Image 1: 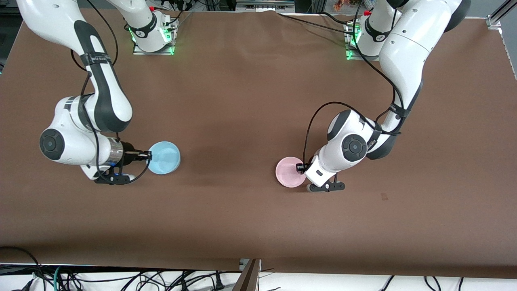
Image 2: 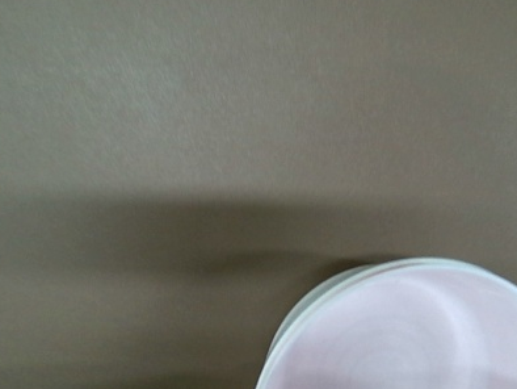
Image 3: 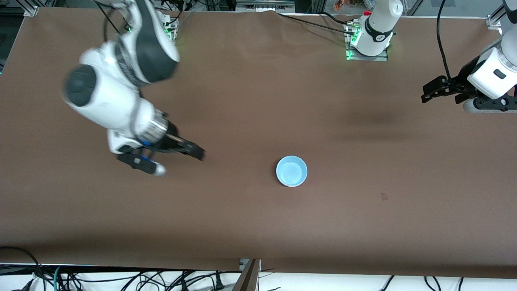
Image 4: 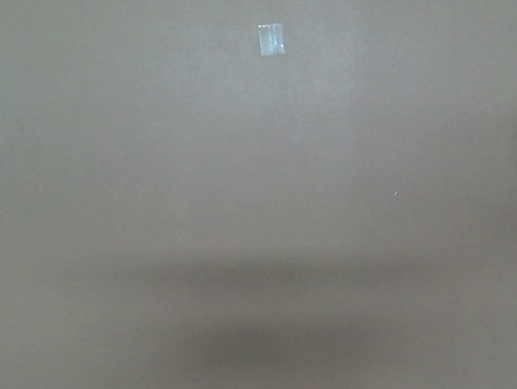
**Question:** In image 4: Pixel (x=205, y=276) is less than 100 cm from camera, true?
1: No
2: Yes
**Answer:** 2

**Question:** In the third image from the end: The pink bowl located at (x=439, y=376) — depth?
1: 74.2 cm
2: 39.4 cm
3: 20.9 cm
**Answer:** 3

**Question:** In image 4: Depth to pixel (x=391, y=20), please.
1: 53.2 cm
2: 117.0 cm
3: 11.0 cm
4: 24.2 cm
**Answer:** 1

